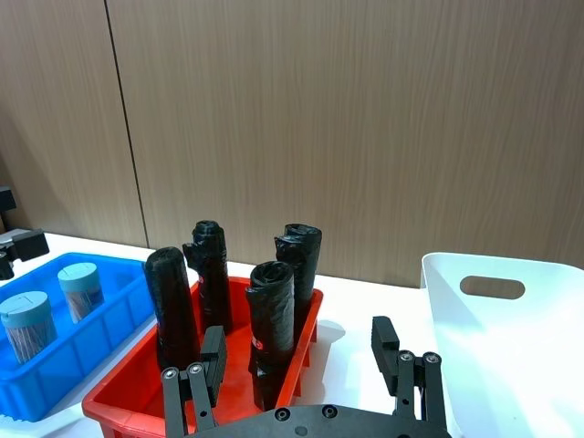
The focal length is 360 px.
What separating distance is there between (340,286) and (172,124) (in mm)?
415

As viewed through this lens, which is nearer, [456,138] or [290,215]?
[456,138]

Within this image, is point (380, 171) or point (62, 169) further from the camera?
point (62, 169)

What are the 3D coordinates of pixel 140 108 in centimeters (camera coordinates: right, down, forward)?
(-27.3, -20.3, 65.2)

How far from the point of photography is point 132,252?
752 mm

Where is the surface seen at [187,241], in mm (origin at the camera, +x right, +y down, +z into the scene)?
(-208, 44, 727)

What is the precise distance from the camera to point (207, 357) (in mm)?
144

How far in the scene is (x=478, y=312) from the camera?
0.487 metres

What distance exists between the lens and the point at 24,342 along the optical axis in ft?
1.391

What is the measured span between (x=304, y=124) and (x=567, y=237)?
420 mm

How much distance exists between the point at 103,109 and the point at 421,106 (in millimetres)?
567

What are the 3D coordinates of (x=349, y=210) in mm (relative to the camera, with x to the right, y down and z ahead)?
(97, -15, 599)

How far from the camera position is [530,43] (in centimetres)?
44.6

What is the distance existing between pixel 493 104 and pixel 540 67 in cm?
6.4

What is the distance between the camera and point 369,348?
1.565ft

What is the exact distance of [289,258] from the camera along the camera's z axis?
426mm

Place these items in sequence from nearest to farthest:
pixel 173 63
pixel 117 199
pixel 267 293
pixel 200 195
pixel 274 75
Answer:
1. pixel 267 293
2. pixel 274 75
3. pixel 173 63
4. pixel 200 195
5. pixel 117 199

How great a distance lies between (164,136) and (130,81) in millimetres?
111

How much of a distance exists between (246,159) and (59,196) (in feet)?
1.542

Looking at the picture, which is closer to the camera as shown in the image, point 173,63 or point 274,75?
point 274,75

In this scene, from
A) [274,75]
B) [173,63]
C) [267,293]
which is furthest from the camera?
[173,63]

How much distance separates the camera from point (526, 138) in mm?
483

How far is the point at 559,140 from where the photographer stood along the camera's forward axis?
0.472 m
